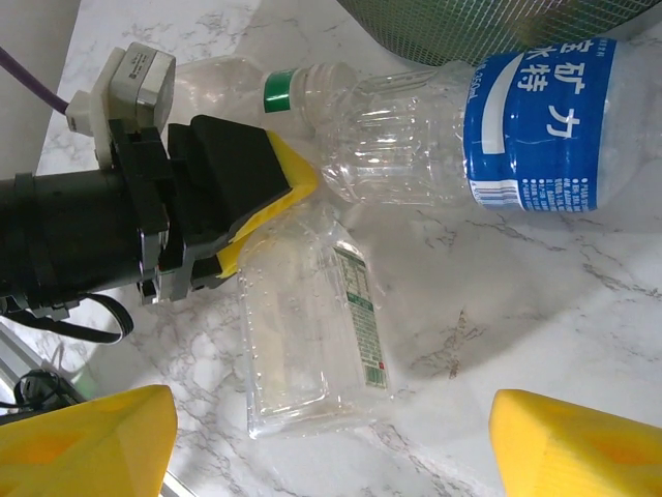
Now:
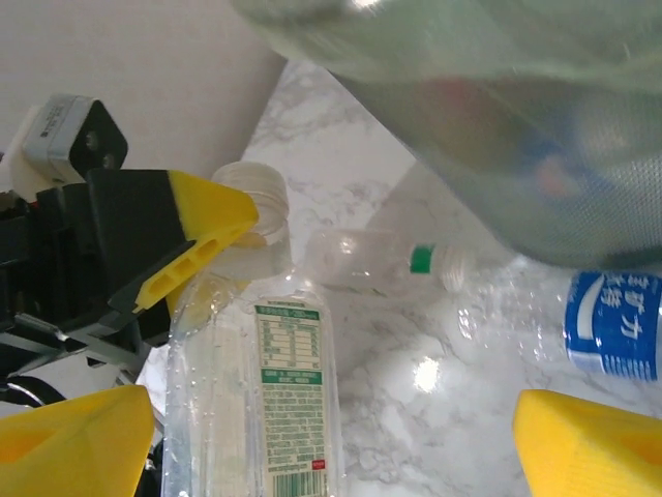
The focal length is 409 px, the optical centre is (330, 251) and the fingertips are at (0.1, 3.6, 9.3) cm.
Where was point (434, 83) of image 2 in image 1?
out of view
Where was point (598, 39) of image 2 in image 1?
out of view
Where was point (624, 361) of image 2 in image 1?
[550, 185]
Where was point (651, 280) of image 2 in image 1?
[595, 40]
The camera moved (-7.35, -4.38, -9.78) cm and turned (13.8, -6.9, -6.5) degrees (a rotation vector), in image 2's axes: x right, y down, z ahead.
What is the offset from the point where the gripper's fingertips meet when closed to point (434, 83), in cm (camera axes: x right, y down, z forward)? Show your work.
In image 1: out of view, so can't triangulate
Estimated depth ≈ 14.9 cm
Right of the camera = (x − centre x) × depth / focal length = (434 − 330) × 14.9 / 409 = 3.8 cm
Down from the camera = (y − centre y) × depth / focal length = (83 − 251) × 14.9 / 409 = -6.1 cm
From the fingertips = (right, down, depth) − fingertips = (3.8, -6.1, 14.9) − (0.1, 3.6, 9.3) = (3.7, -9.7, 5.6) cm
Between the fingers? no
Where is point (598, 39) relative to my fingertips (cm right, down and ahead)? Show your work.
In image 1: out of view, so can't triangulate
Estimated depth ≈ 10.9 cm
Right of the camera = (x − centre x) × depth / focal length = (598 − 330) × 10.9 / 409 = 7.1 cm
Down from the camera = (y − centre y) × depth / focal length = (39 − 251) × 10.9 / 409 = -5.6 cm
From the fingertips = (right, down, depth) − fingertips = (7.1, -5.6, 10.9) − (0.1, 3.6, 9.3) = (7.0, -9.2, 1.6) cm
Between the fingers? no
